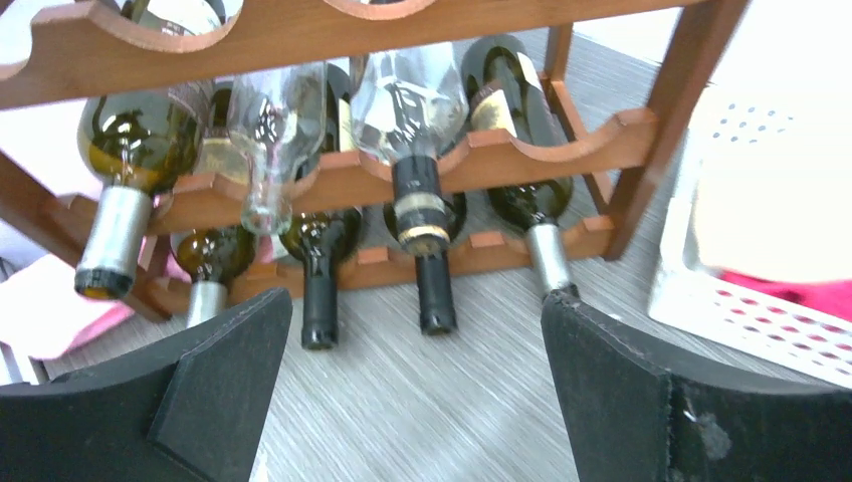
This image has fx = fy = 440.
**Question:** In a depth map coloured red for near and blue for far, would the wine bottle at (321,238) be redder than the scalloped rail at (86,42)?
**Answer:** No

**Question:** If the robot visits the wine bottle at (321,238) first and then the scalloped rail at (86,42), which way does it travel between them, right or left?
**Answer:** Left

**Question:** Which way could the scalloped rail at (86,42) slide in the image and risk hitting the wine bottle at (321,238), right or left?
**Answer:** Right

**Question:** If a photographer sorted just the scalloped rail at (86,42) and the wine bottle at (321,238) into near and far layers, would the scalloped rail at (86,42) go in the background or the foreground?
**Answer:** The foreground

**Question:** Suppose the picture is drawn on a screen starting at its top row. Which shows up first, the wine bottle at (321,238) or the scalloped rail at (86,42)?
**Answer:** The scalloped rail

